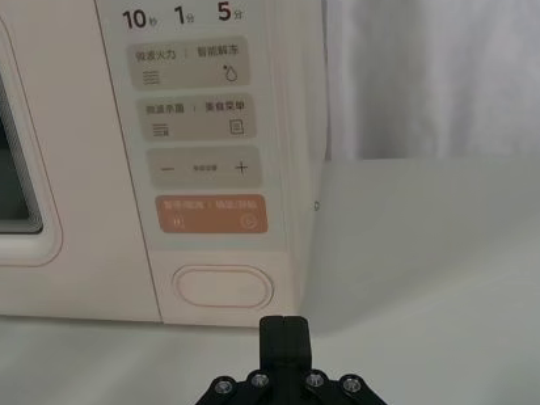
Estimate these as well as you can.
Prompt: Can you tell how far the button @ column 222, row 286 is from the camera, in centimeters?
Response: 28.8 centimeters

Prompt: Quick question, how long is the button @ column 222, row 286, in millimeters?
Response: 55 millimeters

